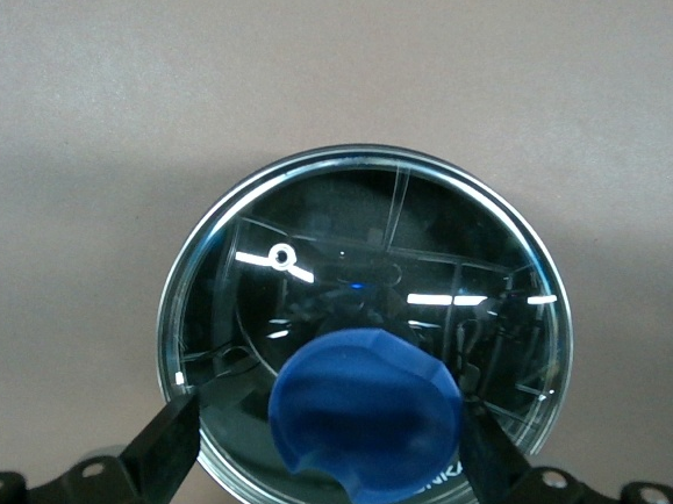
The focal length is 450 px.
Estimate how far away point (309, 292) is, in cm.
19.9
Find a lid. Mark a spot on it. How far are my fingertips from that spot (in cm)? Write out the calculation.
Where the fingertips would meet: pixel (332, 423), depth ≈ 16.4 cm
Lid: pixel (342, 237), depth ≈ 19.9 cm
Forward = object depth - fingertip depth = 19.9 - 16.4 = 3.5 cm
Right of the fingertips ≈ 0.2 cm
Down from the fingertips ≈ -6.9 cm
Distance = √(forward² + right² + down²) = √(3.5² + 0.2² + (-6.9)²) = 7.7 cm
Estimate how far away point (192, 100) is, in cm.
25.1
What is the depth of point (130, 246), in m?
0.266
